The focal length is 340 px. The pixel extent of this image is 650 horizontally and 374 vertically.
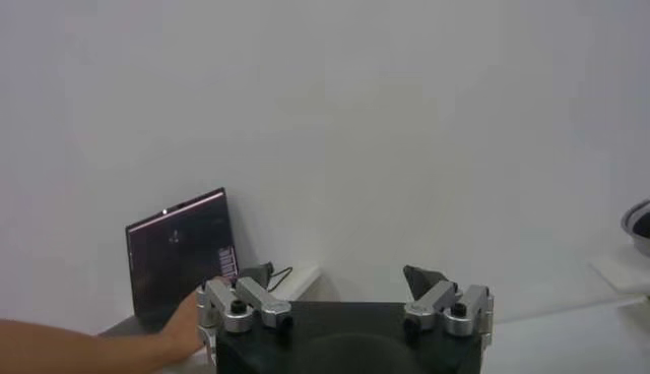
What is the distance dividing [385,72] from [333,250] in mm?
405

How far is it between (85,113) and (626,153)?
1313 millimetres

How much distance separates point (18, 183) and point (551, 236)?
1.58 metres

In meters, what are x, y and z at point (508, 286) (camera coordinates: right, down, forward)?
(0.360, 0.193, 0.658)

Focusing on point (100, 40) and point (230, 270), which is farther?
point (100, 40)

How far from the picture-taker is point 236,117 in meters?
0.82

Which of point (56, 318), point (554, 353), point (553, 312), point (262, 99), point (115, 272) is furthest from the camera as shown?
point (56, 318)

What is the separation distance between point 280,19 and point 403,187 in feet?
1.50

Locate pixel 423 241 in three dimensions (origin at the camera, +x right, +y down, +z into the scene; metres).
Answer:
(0.203, 0.111, 0.703)

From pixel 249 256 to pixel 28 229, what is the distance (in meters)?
0.90

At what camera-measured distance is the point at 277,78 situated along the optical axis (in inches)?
30.12

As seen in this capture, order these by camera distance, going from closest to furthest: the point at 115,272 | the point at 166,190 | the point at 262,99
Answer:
the point at 262,99, the point at 166,190, the point at 115,272

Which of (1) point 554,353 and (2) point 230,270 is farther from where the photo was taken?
(2) point 230,270

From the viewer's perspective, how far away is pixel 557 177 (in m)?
0.61

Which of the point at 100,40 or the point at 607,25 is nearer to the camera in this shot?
the point at 607,25

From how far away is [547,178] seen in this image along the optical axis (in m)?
0.61

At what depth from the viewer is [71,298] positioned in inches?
44.48

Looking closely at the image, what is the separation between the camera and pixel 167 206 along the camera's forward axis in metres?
0.93

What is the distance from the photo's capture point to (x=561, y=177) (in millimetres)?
603

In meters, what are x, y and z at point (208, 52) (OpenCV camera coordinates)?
(-0.289, -0.333, 0.815)

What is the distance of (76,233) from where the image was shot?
3.529 ft

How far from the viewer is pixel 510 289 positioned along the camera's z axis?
0.66 m

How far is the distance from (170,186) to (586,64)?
3.172 feet
